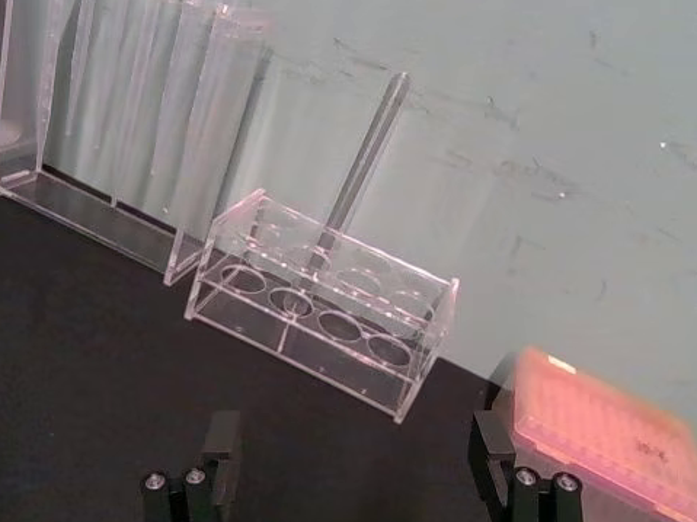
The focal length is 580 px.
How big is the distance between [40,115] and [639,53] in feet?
1.311

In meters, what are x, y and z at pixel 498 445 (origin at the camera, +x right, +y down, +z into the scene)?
(0.039, 0.048, 0.152)

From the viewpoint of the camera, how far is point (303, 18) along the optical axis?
37.3 cm

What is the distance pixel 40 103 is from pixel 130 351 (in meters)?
0.202

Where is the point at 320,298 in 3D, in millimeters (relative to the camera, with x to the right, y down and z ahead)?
(-21, 28, 430)

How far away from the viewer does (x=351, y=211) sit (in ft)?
1.370

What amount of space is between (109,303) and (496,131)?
0.269 metres

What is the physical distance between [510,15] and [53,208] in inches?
13.35

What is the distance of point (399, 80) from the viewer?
372 millimetres

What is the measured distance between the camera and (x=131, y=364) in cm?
32.1

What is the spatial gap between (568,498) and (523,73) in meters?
0.279

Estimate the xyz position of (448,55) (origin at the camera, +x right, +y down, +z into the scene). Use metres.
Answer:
(0.063, -0.129, 0.358)

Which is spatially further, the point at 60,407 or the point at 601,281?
the point at 601,281

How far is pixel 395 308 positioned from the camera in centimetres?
42.7

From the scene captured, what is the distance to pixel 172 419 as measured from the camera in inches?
11.82

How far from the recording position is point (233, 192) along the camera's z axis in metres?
0.438

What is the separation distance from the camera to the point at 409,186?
0.398 meters

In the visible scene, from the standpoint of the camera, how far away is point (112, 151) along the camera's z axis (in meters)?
0.450

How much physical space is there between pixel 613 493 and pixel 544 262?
0.482ft

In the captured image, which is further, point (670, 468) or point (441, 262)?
point (441, 262)

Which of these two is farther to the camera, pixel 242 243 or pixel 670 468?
pixel 242 243
